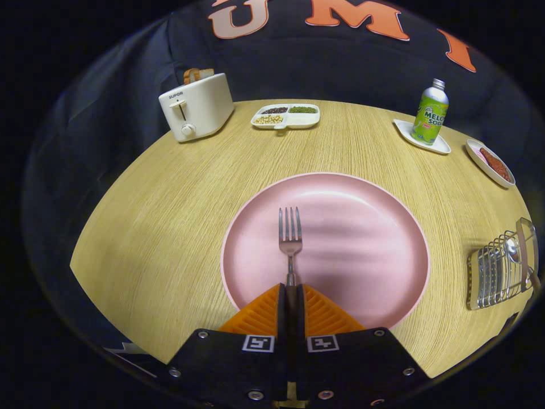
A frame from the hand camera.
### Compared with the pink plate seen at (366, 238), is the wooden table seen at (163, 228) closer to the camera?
no

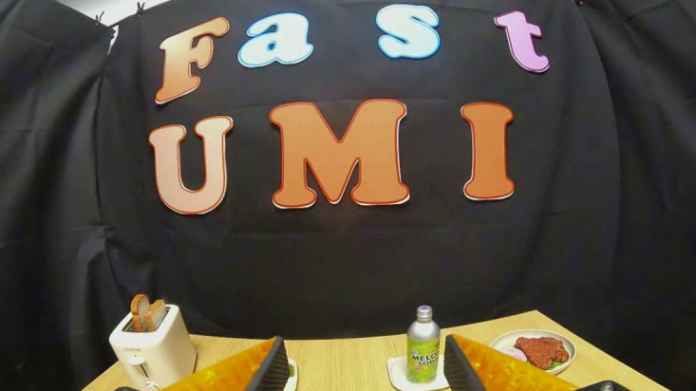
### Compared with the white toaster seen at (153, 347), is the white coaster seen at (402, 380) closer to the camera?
no

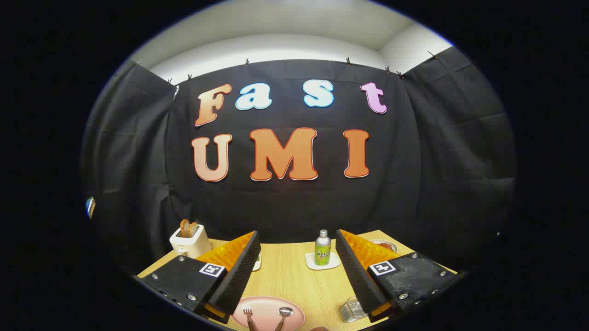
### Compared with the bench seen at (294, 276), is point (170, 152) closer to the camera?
no

